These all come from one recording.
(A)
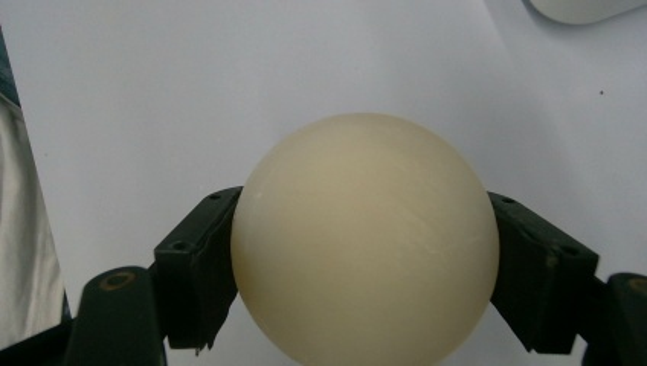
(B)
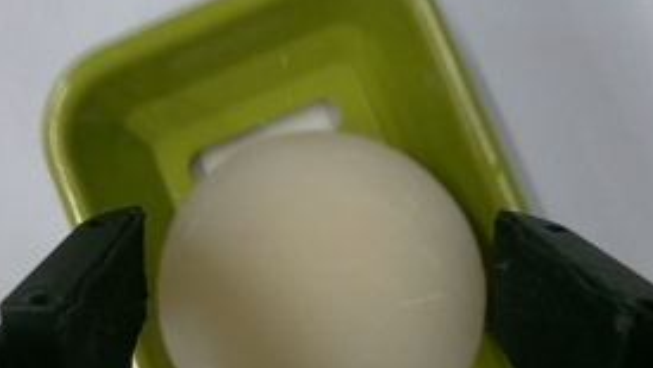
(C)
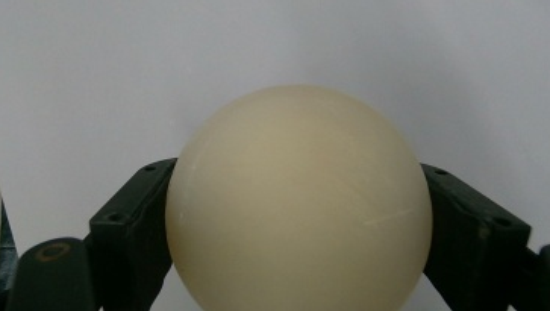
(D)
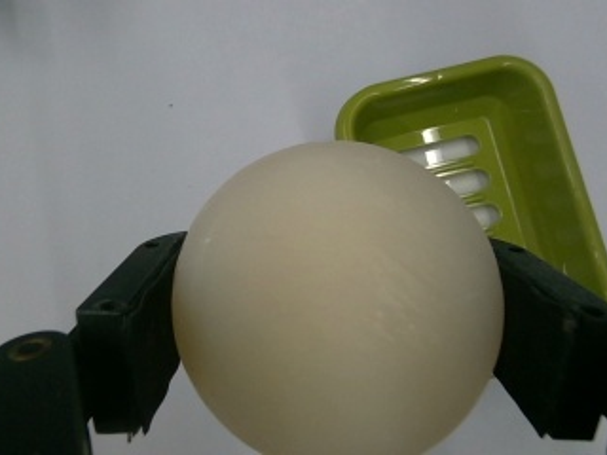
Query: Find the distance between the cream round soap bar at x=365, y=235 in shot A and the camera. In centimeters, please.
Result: 7.0 centimetres
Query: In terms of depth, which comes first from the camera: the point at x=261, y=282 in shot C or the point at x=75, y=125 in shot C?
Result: the point at x=261, y=282 in shot C
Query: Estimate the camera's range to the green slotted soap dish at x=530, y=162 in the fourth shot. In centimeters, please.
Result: 18.9 centimetres
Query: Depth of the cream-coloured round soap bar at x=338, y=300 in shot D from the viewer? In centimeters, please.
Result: 7.0 centimetres
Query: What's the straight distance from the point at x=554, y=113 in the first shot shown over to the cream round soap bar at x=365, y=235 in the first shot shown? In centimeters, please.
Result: 12.9 centimetres
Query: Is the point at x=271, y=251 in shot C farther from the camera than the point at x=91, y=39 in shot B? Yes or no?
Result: no
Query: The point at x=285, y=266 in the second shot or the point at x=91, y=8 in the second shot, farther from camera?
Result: the point at x=91, y=8 in the second shot
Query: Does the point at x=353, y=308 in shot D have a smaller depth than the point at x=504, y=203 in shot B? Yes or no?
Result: yes
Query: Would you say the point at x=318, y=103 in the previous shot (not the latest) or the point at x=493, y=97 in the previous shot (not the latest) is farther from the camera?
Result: the point at x=493, y=97 in the previous shot (not the latest)
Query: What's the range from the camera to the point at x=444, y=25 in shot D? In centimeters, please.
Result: 21.7 centimetres
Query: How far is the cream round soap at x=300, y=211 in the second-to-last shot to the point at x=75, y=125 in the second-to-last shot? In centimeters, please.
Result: 11.5 centimetres
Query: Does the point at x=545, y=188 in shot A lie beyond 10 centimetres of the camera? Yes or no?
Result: yes
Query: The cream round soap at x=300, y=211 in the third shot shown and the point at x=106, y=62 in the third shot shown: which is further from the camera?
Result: the point at x=106, y=62 in the third shot shown
